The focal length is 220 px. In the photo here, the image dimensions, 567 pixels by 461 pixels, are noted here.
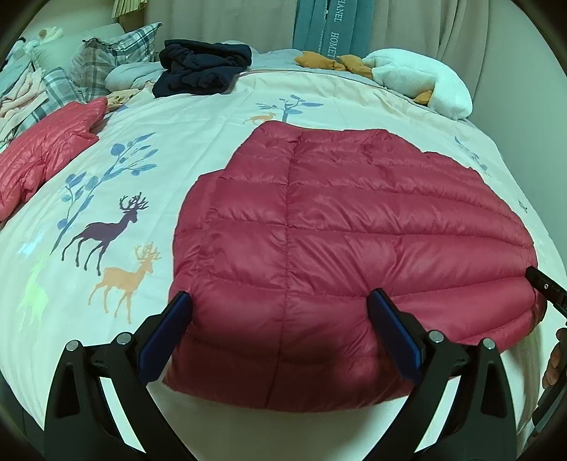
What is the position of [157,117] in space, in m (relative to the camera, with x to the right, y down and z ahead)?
(-0.286, -0.262, 0.397)

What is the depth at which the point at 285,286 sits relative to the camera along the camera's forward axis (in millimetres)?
101

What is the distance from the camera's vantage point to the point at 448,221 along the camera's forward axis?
0.370 ft

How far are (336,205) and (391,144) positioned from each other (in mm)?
122

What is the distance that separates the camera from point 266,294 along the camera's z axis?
0.099 meters

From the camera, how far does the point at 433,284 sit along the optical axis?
0.319ft

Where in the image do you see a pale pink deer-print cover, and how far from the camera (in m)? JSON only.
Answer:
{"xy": [117, 199], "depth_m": 0.215}

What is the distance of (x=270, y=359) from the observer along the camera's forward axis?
0.087 metres

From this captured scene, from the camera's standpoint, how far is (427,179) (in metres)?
0.136

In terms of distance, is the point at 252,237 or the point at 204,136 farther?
the point at 204,136

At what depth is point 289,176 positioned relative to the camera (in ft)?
0.482

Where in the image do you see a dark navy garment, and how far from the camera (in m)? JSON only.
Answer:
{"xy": [202, 67], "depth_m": 0.462}

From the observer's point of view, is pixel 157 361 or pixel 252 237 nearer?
pixel 157 361

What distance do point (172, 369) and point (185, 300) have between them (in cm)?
4.2

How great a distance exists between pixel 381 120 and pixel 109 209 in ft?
1.979

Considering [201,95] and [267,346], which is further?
[201,95]

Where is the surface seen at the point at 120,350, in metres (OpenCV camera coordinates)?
(-0.058, 0.043, 0.054)

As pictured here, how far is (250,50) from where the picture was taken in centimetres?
51.1

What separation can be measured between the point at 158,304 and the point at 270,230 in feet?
0.347
